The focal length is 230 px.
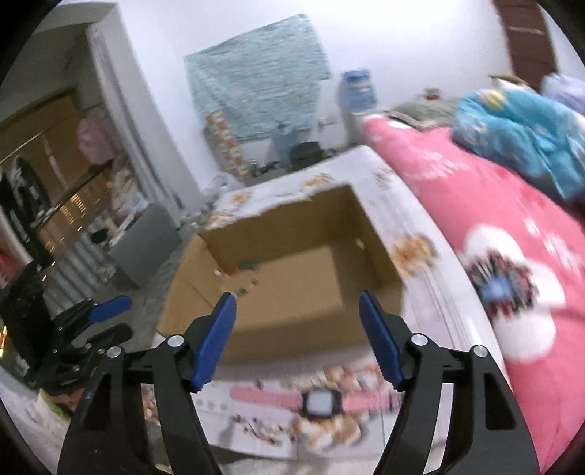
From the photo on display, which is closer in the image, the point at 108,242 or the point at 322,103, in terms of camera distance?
the point at 108,242

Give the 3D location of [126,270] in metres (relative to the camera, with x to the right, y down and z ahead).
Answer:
(-1.249, 0.222, 1.260)

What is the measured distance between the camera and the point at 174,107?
1512 millimetres

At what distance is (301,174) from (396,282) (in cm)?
57.9

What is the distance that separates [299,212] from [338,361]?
0.786 feet

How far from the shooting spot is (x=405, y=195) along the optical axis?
0.426m

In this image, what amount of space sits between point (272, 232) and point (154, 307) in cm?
126.3

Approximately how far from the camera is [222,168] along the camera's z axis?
2145mm

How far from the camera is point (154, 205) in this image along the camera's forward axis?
1.440 metres

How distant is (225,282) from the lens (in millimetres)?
427

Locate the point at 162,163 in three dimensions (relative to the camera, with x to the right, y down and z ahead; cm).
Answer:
(-119.4, -66.4, 160.7)

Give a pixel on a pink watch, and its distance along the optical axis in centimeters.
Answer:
(318, 402), 20.5 centimeters

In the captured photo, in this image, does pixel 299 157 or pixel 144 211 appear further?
pixel 299 157

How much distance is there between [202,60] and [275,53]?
72.0cm

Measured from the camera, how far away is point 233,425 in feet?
0.694

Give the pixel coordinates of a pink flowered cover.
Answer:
(494, 205)

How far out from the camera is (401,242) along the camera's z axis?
349 mm

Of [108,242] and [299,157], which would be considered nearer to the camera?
[108,242]

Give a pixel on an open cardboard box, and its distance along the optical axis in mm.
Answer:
[300,285], 365 mm

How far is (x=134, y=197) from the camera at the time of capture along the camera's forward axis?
4.895 feet
